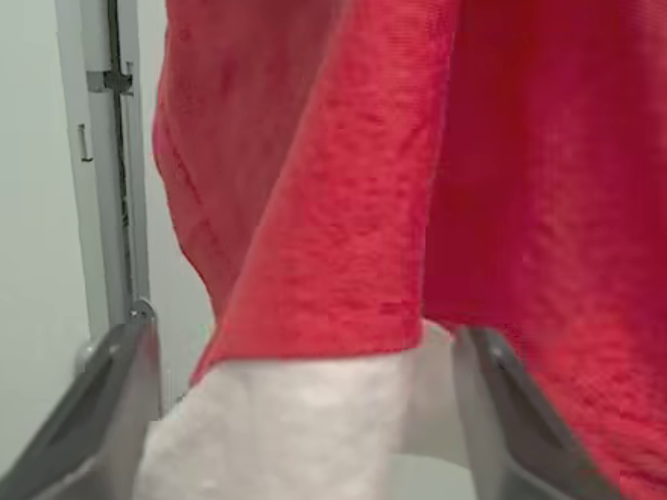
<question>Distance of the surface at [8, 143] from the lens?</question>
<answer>About 608 mm.</answer>
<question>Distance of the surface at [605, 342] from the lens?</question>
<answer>About 143 mm.</answer>
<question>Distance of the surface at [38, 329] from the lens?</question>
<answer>About 681 mm.</answer>
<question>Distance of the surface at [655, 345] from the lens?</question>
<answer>About 139 mm.</answer>
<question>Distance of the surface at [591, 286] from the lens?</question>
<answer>About 144 mm.</answer>
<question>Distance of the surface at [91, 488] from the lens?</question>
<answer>About 79 mm.</answer>
